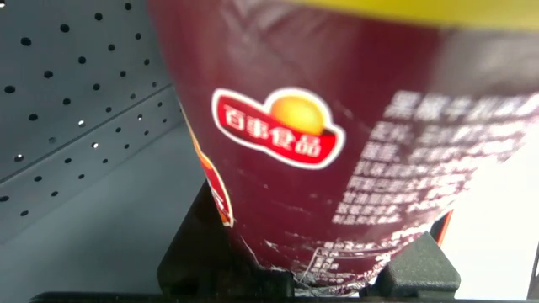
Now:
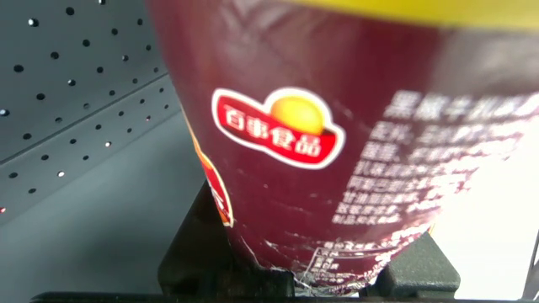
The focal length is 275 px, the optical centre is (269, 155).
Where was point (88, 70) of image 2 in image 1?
[83, 88]
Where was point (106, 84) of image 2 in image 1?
[102, 101]
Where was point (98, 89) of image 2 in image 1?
[94, 107]
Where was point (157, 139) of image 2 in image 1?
[155, 154]
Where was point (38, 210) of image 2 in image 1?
[30, 233]
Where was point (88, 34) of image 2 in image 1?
[84, 52]
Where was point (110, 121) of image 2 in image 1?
[107, 138]
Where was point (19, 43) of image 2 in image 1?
[10, 63]
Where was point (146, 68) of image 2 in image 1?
[144, 83]
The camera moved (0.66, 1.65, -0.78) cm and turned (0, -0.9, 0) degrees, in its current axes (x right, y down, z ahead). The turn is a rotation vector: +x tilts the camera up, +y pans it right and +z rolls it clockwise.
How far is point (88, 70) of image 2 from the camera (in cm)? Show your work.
In image 1: (83, 88)
Lens distortion: small
Corrected for the turn = (83, 88) rotated by (0, 0.9, 0) degrees = (89, 89)
Shift in y = 89 - 70 = 19 px
Pixels from centre = 89 - 155 = -66 px
Depth = (focal length * move down - pixels from centre * move ahead) / shift = (275 * 1.65 - (-66) * (-0.78)) / 19 = (453.75 - 51.48) / 19 = 402.27 / 19 = 21.2 cm
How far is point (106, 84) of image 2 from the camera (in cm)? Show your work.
In image 1: (102, 101)
Lens distortion: small
Corrected for the turn = (102, 101) rotated by (0, 0.9, 0) degrees = (108, 102)
Shift in y = 102 - 84 = 18 px
Pixels from centre = 102 - 155 = -53 px
Depth = (focal length * move down - pixels from centre * move ahead) / shift = (275 * 1.65 - (-53) * (-0.78)) / 18 = (453.75 - 41.34) / 18 = 412.41 / 18 = 22.9 cm
